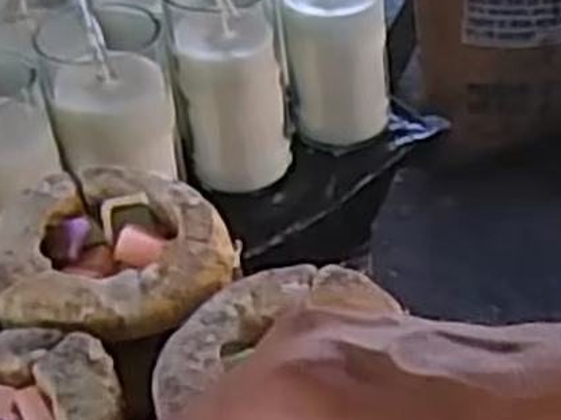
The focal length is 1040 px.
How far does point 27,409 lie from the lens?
0.368 meters

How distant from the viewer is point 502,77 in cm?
172.4

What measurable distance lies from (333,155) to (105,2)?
176mm

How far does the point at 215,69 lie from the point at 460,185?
107.5 centimetres

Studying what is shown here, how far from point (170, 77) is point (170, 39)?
2.1 centimetres

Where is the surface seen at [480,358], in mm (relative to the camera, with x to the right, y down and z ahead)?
(51, 38, 263)

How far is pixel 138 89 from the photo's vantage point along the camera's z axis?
59.3cm

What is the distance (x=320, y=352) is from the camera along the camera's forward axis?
0.261 meters

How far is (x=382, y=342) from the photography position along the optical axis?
0.267 m

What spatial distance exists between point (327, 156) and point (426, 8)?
112.2 centimetres

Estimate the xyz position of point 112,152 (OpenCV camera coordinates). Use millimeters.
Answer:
(-90, -31, 596)

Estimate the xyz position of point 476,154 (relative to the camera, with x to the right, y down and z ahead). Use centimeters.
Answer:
(32.1, -9.1, 167.7)

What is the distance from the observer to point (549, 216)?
162.5cm

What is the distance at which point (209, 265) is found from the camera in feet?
1.328

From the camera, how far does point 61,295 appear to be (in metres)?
0.396

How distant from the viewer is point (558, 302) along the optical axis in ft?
5.115
